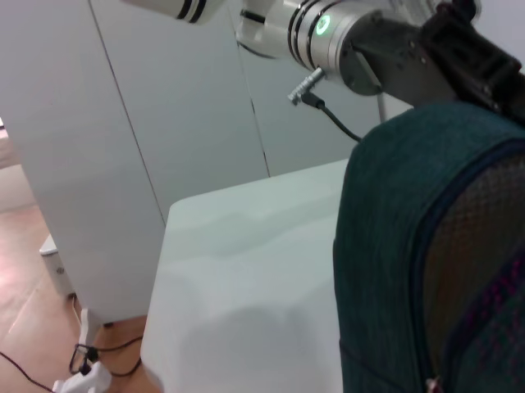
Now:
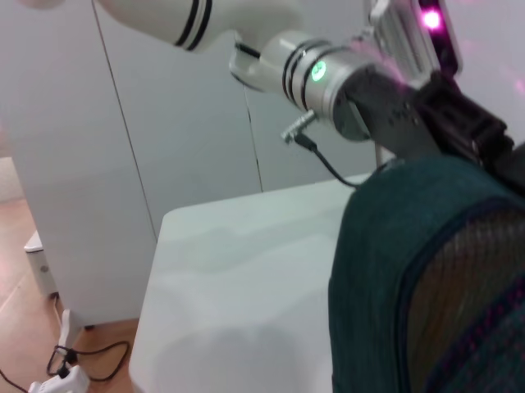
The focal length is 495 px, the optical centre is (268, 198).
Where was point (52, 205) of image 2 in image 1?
[63, 205]
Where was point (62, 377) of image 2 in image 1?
[84, 374]
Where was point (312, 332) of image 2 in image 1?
[324, 308]
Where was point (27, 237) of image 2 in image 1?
[41, 241]
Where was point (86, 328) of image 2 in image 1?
[105, 326]
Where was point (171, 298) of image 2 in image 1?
[180, 284]
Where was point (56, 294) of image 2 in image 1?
[73, 294]
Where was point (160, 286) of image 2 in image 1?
[169, 273]
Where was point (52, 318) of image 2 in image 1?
[72, 318]
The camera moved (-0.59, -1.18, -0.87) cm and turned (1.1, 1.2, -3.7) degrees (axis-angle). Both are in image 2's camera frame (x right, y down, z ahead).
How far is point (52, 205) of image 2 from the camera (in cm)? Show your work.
Match in image 1: (63, 205)
Lens distortion: small
Without the rotation = (63, 205) rotated by (-1.1, -1.2, 3.7) degrees = (50, 201)
Shift in y = 201 - 205 = -4 px, too small to triangulate
Estimated depth: about 164.6 cm
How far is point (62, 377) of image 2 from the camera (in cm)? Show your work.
Match in image 1: (84, 374)
Lens distortion: small
Without the rotation = (84, 374) rotated by (-1.1, -1.2, 3.7) degrees = (59, 373)
Shift in y = 373 - 377 = -4 px, too small to triangulate
Estimated depth: about 158.0 cm
